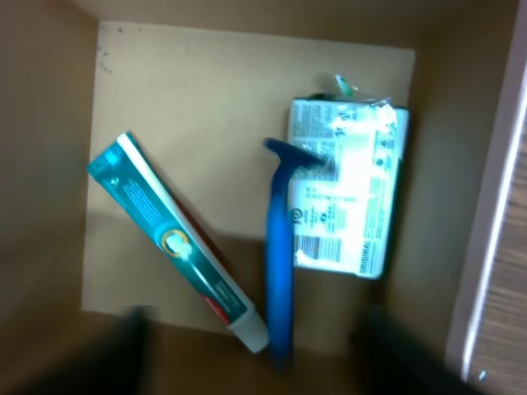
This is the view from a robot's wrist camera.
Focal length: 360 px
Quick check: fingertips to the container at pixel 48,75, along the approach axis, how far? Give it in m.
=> 0.105
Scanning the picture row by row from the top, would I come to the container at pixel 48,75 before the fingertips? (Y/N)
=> Y
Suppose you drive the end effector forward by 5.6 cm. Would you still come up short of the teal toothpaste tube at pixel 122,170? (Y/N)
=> Y
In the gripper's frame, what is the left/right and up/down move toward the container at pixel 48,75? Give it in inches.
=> left by 3.8 and up by 2.1
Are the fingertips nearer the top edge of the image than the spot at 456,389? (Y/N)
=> Y
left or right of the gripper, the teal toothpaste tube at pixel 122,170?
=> left
